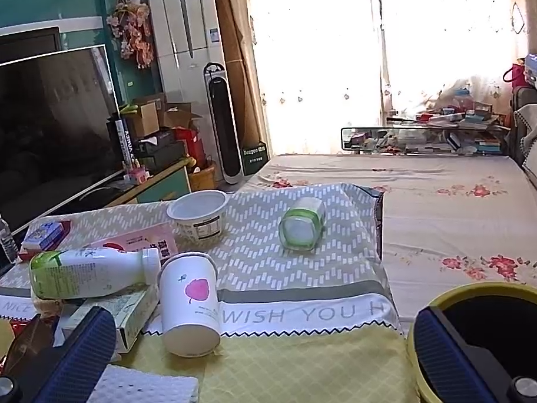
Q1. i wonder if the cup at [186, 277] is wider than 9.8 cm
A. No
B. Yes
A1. A

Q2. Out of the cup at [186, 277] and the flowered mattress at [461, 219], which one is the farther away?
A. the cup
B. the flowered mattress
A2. B

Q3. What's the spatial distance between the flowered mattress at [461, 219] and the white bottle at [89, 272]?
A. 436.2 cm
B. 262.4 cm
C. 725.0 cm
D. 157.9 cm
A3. D

